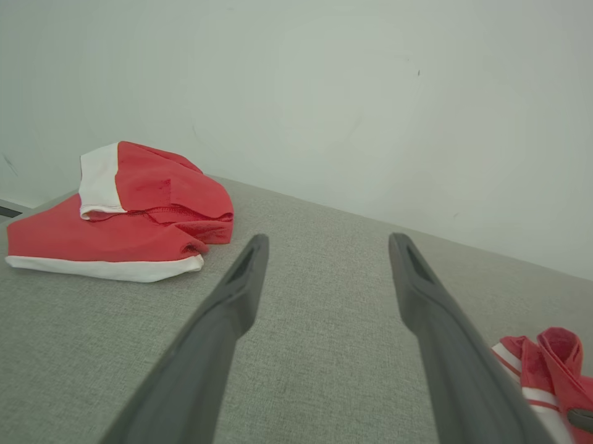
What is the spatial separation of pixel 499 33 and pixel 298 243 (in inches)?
20.52

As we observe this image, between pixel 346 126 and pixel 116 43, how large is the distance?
47.2cm

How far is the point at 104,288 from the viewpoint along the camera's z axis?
0.252 metres

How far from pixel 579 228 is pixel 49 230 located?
89.0 cm

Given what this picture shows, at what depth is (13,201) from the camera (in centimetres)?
79.6

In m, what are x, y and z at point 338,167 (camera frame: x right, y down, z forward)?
(0.089, -0.114, 0.625)

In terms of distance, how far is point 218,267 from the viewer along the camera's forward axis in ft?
0.959

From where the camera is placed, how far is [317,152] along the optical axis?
2.041 feet

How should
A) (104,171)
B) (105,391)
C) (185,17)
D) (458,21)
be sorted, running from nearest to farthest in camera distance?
(105,391)
(104,171)
(458,21)
(185,17)

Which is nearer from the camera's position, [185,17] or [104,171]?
[104,171]

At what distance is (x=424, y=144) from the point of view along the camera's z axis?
22.84 inches

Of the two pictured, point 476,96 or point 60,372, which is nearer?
point 60,372

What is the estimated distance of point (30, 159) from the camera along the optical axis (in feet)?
2.418

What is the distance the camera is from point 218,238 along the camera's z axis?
32.4 cm

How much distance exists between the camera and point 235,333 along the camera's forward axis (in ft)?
0.264

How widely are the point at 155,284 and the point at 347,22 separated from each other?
0.531 metres

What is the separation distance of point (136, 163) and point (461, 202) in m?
0.592

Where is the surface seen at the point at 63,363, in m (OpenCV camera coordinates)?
(-0.150, 0.092, 0.196)

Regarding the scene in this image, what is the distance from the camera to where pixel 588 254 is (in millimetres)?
599

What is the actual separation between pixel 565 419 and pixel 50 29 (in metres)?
0.958

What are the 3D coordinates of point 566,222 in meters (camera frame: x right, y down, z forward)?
(0.588, -0.001, 0.584)

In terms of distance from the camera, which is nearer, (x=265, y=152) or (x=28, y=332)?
(x=28, y=332)

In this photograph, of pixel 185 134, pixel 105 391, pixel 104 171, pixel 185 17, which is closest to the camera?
pixel 105 391
